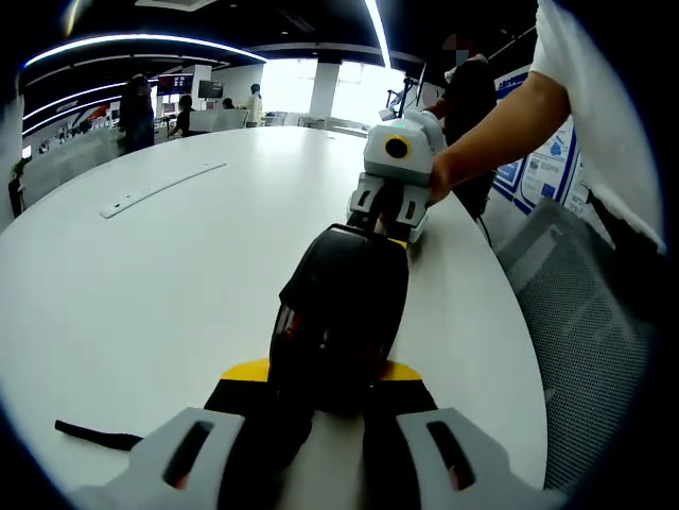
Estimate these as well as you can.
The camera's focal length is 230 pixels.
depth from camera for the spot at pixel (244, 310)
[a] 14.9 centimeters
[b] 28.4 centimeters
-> a
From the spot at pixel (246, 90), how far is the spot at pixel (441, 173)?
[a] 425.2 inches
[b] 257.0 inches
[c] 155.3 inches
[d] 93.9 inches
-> b
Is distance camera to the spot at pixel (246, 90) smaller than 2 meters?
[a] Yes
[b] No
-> b
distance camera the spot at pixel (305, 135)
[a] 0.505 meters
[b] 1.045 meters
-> b
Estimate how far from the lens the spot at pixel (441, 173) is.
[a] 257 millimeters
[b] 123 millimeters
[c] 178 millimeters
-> a
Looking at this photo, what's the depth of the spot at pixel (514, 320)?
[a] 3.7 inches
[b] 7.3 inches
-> b
